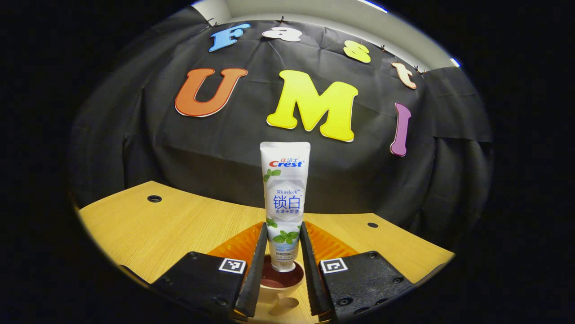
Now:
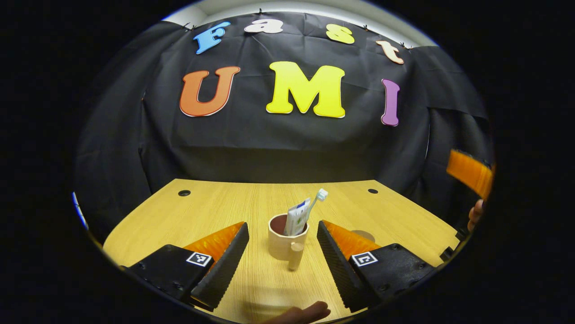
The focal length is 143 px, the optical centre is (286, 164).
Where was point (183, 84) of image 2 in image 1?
[186, 79]
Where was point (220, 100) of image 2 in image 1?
[218, 102]
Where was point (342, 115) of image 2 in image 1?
[350, 139]
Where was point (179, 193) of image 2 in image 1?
[148, 197]
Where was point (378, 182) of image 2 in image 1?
[378, 215]
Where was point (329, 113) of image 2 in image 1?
[337, 135]
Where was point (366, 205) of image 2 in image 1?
[366, 239]
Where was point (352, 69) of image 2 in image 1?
[365, 90]
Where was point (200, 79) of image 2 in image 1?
[204, 77]
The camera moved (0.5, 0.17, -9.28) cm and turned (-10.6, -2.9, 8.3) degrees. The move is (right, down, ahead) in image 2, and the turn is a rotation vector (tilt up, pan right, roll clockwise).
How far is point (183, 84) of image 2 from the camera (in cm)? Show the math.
Same point in image 1: (186, 79)
Lens distortion: too large to triangulate
Depth by eye ≈ 44.4 cm
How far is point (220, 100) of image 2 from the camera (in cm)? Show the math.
Same point in image 1: (218, 102)
Lens distortion: too large to triangulate
Depth by eye ≈ 49.8 cm
